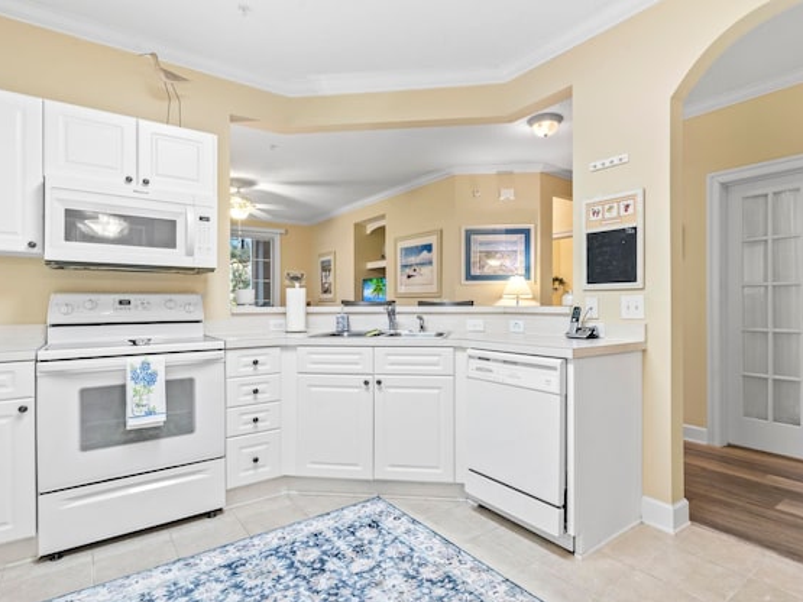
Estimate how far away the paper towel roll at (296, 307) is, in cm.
303.9
